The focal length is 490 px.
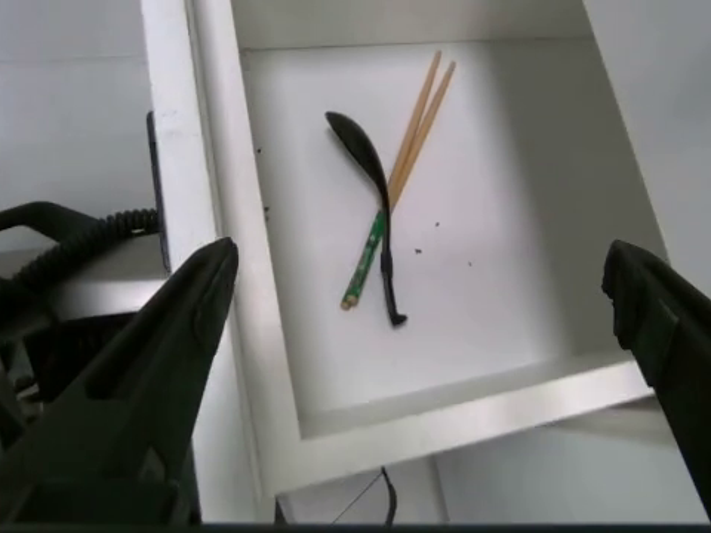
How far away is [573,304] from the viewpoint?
35.0 centimetres

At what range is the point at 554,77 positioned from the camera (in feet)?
1.267

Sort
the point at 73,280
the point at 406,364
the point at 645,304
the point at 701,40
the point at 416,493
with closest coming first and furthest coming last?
the point at 645,304 → the point at 701,40 → the point at 406,364 → the point at 73,280 → the point at 416,493

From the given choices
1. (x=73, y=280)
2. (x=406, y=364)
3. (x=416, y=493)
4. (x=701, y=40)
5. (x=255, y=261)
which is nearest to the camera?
(x=701, y=40)

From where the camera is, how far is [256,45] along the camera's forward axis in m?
0.381

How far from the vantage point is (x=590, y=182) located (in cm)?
37.1

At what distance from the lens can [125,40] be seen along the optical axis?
751 millimetres

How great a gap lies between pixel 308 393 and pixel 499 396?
0.165 meters

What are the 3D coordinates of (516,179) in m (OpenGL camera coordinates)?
(0.125, 0.067, -0.367)

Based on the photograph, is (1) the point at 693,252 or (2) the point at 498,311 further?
(2) the point at 498,311

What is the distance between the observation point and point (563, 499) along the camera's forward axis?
0.304 m

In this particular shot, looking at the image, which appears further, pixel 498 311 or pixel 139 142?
pixel 139 142

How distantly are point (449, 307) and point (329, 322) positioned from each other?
8.7 centimetres

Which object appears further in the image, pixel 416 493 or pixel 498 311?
pixel 416 493

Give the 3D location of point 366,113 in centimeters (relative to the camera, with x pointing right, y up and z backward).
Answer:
(0.9, 11.8, -37.1)

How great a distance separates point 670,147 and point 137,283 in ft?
1.427

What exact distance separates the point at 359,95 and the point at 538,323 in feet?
0.720

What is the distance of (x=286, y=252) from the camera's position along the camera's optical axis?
0.363 meters

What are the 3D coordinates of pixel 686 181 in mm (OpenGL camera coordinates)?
(127, 33, -176)

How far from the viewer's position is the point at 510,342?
34.2cm

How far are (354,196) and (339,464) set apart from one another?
0.212 metres

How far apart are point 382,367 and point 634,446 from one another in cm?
16.5

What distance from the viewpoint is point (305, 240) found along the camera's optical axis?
14.29 inches
